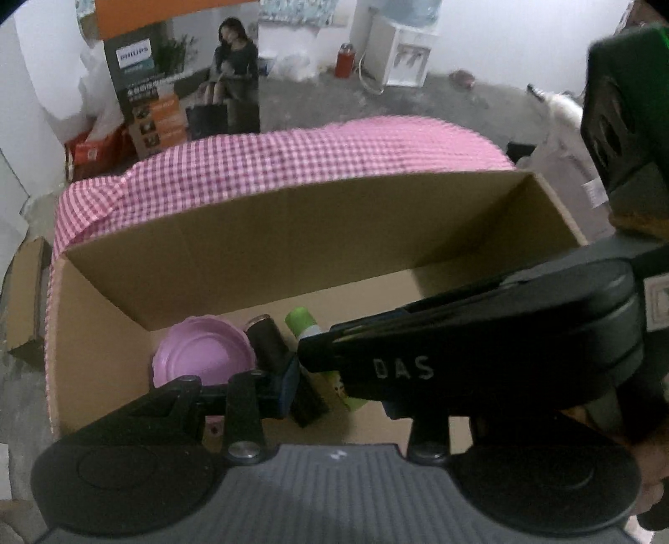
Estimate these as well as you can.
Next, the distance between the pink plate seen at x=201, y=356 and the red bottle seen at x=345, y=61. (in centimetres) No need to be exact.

155 centimetres

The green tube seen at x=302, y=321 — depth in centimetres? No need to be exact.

17 centimetres

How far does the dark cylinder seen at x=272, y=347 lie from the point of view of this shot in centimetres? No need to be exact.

21 centimetres

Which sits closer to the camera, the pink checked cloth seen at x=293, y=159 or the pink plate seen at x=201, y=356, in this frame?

the pink plate

